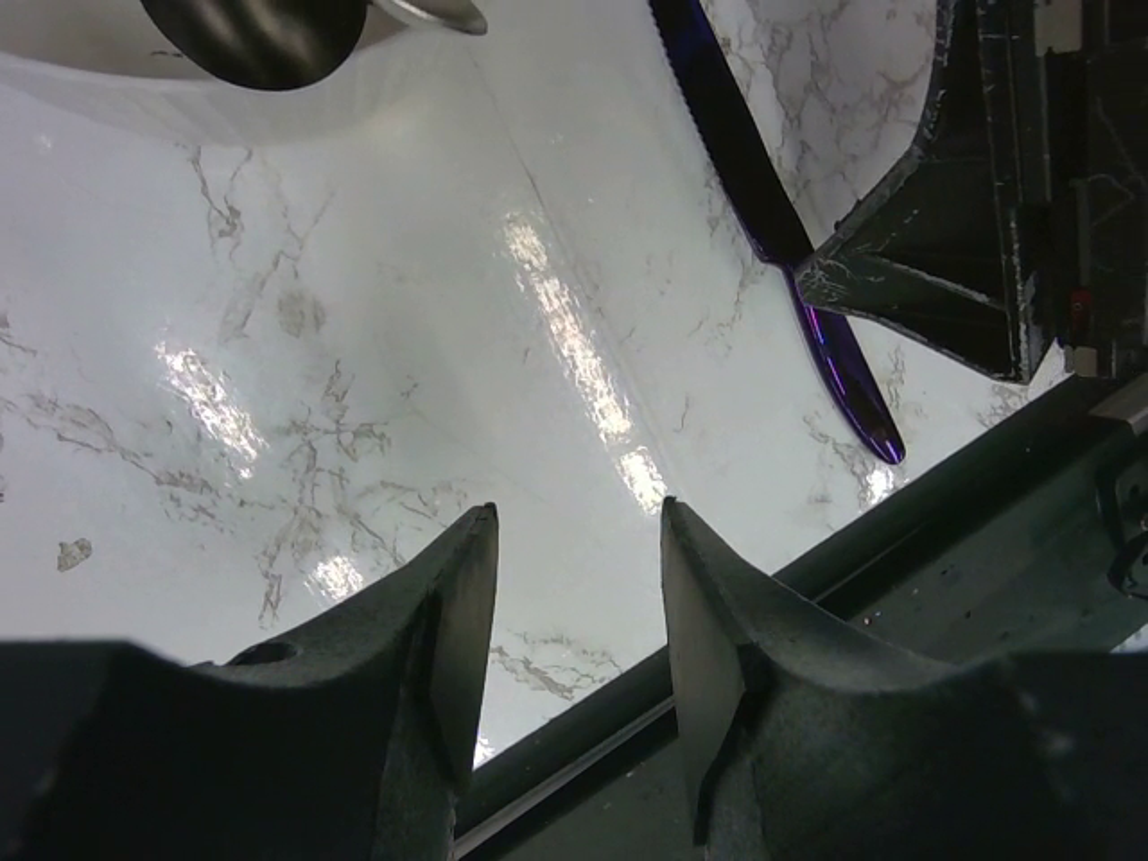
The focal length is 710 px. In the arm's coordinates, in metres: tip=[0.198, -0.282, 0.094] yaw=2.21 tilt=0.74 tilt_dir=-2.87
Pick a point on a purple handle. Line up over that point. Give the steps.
Purple handle: at (831, 339)
Where the gripper would land: (497, 442)
Error right in the picture ≈ 0.124 m
Error up in the picture ≈ 0.031 m
Picture right, in the arm's axes = (cos(yaw), sin(yaw)) = (cos(2.21), sin(2.21)) = (-0.597, 0.803)
Picture up, in the arm's axes = (-sin(yaw), cos(yaw)) = (-0.803, -0.597)
Move = error right × picture right + error up × picture up = 0.124 × (-0.597, 0.803) + 0.031 × (-0.803, -0.597) = (-0.099, 0.081) m
New position = tip + move = (0.198, -0.282) + (-0.099, 0.081) = (0.099, -0.201) m
Distance to move = √((-0.099)² + 0.081²) = 0.128 m
Lined up before the move (within 0.02 m)? 0.128 ≥ 0.02, so no
